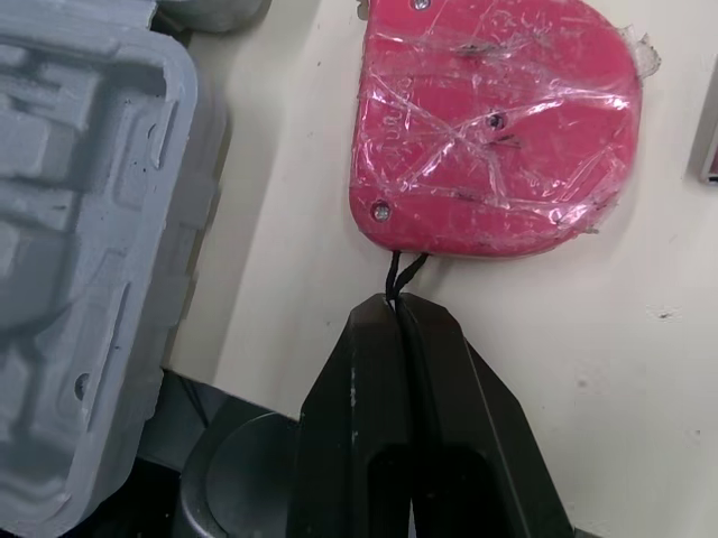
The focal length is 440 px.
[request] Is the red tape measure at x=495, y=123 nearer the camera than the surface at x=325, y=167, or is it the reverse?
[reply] The red tape measure at x=495, y=123 is closest.
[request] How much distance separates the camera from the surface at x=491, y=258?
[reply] It's roughly 9.9 cm from the lens.
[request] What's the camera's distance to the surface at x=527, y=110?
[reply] Somewhere near 8.7 cm.
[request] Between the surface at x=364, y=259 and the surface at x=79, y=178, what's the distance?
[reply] The distance is about 7.9 cm.
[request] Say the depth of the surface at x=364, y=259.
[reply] Its depth is about 10.9 cm.
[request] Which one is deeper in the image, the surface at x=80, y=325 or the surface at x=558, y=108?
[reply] It would be the surface at x=80, y=325.
